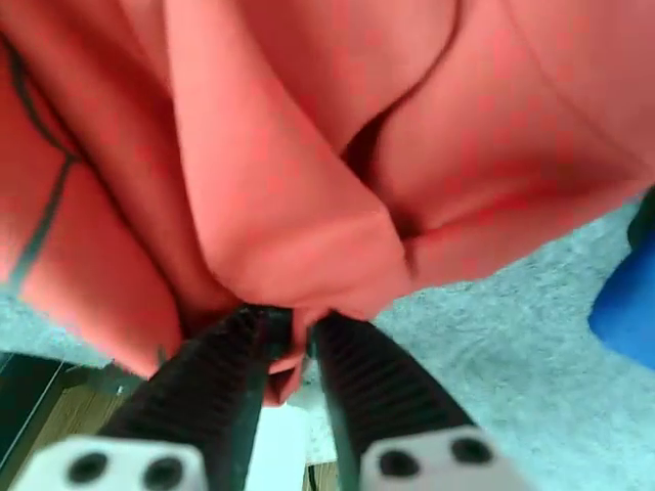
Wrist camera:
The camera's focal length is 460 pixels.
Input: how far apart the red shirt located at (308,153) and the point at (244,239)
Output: Roughly 2.7cm.
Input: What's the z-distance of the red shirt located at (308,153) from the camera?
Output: Roughly 10.5cm.
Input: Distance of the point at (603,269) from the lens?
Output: Depth: 15.3cm.
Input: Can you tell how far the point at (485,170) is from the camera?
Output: The point at (485,170) sits about 11.4cm away.
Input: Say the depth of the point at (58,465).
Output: The camera is 6.9cm from the point at (58,465).
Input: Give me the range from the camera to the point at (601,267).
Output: I'd say 15.2cm.
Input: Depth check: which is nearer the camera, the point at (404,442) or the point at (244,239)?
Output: Going with the point at (404,442).
